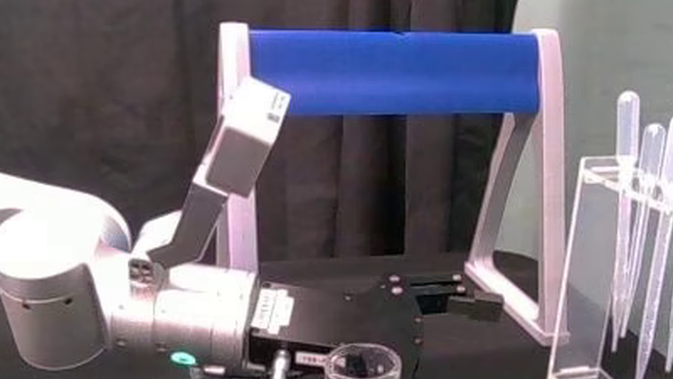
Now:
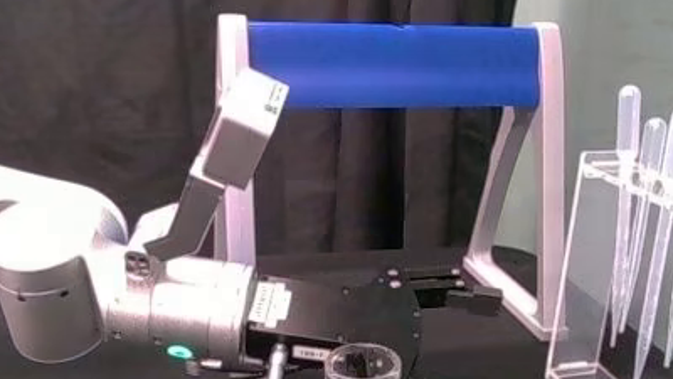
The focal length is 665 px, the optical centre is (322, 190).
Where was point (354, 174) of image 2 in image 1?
[355, 180]
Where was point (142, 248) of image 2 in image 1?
[145, 255]
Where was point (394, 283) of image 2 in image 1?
[396, 289]
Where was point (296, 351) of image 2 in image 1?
[299, 357]
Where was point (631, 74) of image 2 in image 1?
[630, 80]
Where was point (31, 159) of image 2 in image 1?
[33, 166]
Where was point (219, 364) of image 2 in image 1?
[222, 370]
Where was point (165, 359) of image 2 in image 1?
[169, 366]
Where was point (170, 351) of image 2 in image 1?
[174, 357]
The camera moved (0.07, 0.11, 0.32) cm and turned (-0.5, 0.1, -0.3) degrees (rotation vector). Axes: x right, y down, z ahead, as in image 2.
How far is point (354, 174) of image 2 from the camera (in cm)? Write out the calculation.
In image 1: (355, 180)
Lens distortion: small
Without the rotation = (355, 180) rotated by (0.5, -0.1, 0.3) degrees = (354, 174)
Parallax in x = 354 - 354 = 0 px, too small to triangulate
Depth ~ 110.6 cm
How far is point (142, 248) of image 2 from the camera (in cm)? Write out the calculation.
In image 1: (145, 255)
Lens distortion: small
Without the rotation = (145, 255) rotated by (0.5, -0.1, 0.3) degrees = (144, 248)
Parallax in x = 144 - 142 = 2 px, too small to triangulate
Depth ~ 35.7 cm
